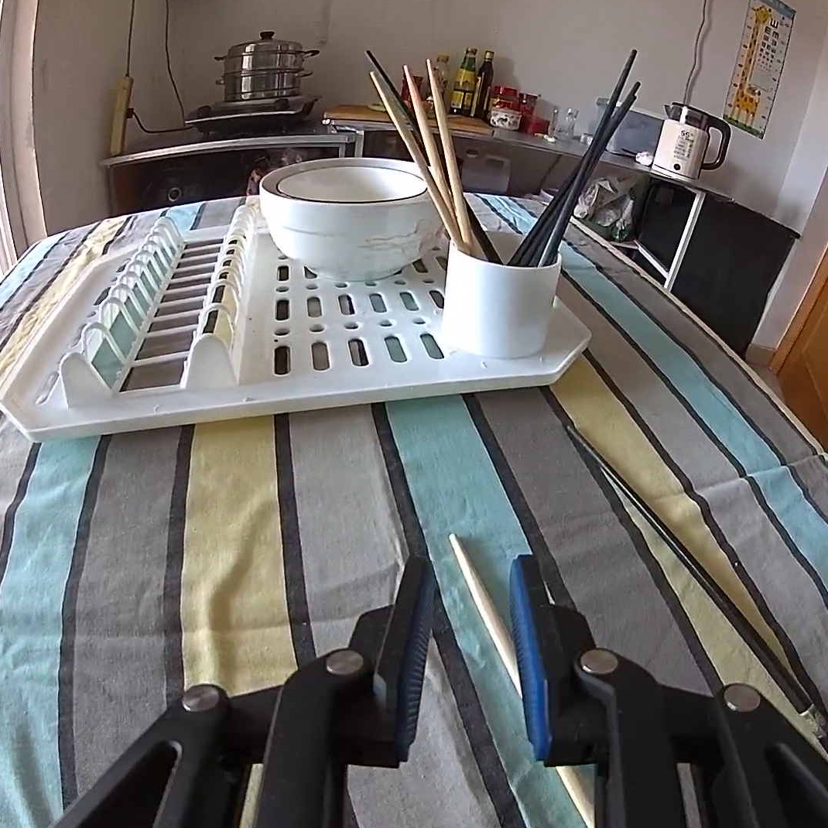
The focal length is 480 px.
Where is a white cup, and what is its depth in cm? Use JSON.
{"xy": [498, 308], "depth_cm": 26.0}
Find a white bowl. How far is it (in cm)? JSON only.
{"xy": [348, 217], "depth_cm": 27.3}
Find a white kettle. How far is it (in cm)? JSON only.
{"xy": [683, 144], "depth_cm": 105.4}
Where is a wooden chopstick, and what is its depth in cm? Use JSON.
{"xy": [399, 120], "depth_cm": 21.7}
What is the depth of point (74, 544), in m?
0.16
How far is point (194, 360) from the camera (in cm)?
21.4
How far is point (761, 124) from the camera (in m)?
1.33
